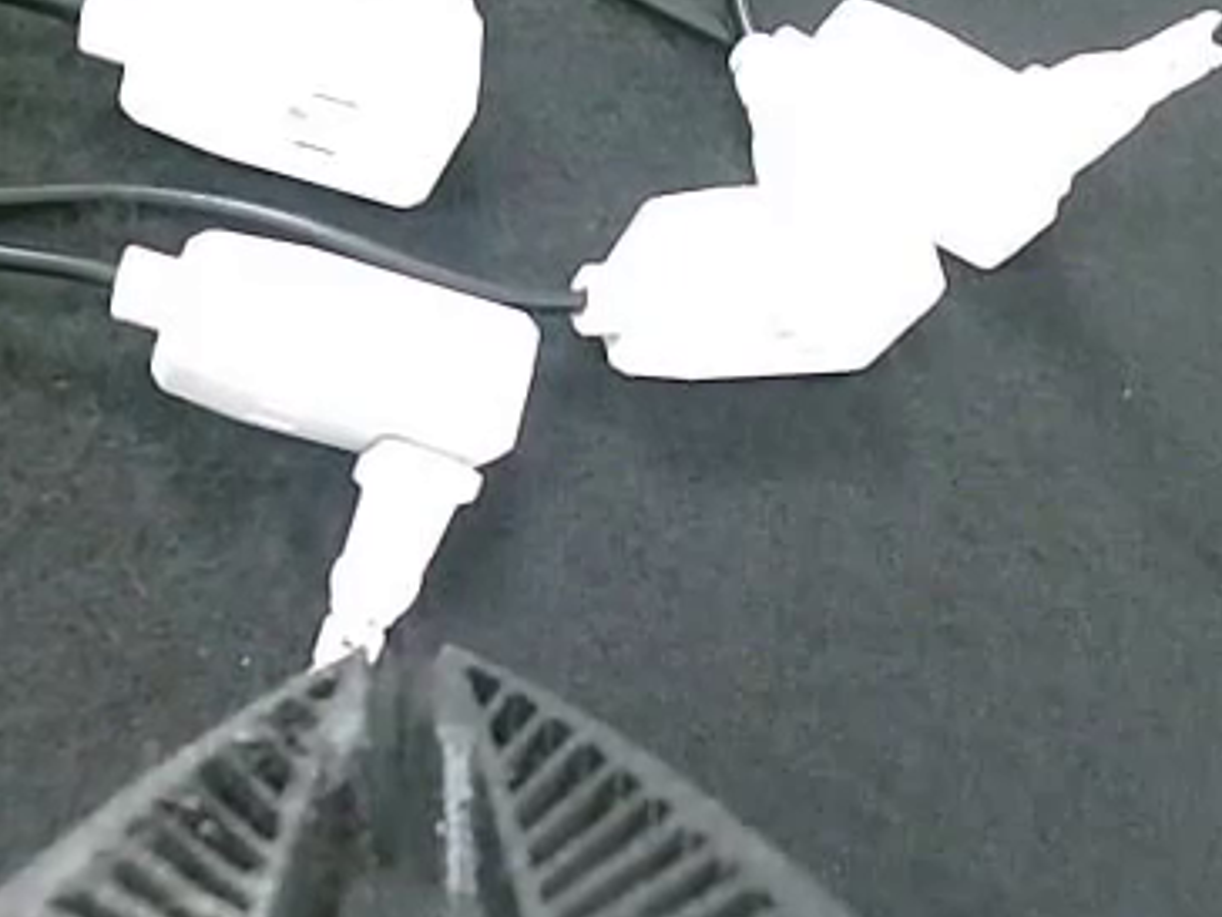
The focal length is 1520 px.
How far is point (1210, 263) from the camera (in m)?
0.29
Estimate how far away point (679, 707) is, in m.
0.23
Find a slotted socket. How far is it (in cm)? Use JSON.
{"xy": [297, 55], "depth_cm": 20.7}
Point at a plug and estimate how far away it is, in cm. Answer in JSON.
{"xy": [337, 344], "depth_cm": 19.2}
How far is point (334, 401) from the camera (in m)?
0.19
